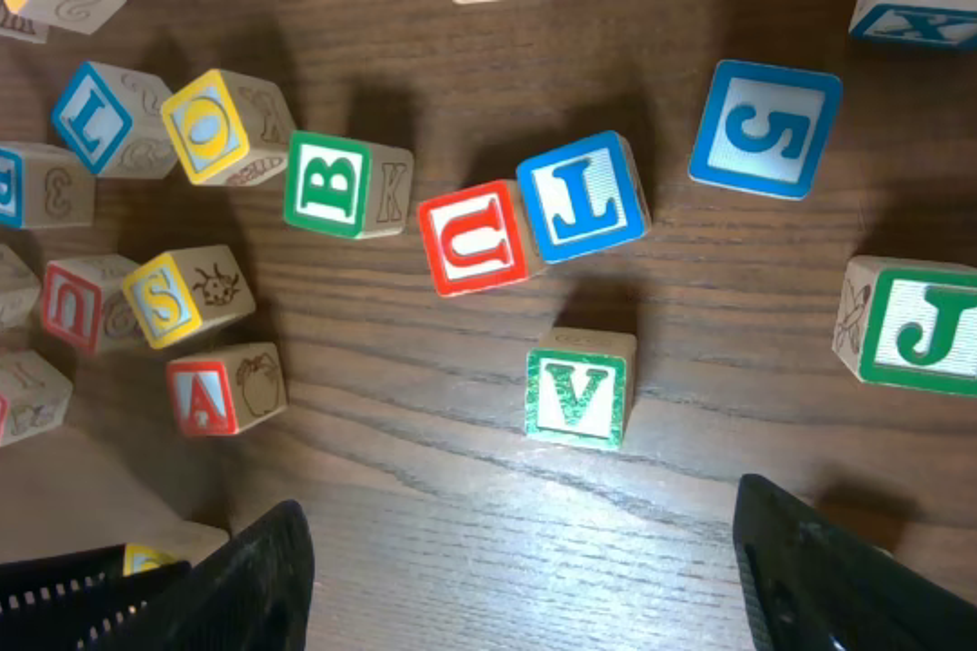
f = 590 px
**Which side of the yellow block at 158,295 is its far side from the gripper, right or left, as the camera sees it?**
left

**Which sideways nudge to the yellow block at 158,295 is the risky one with the green-lettered block at 927,310 nearby, left or right from the camera's view?**
right

**Is the strip of image to the left of the green-lettered block at 927,310 narrower than the strip to its right?**
no

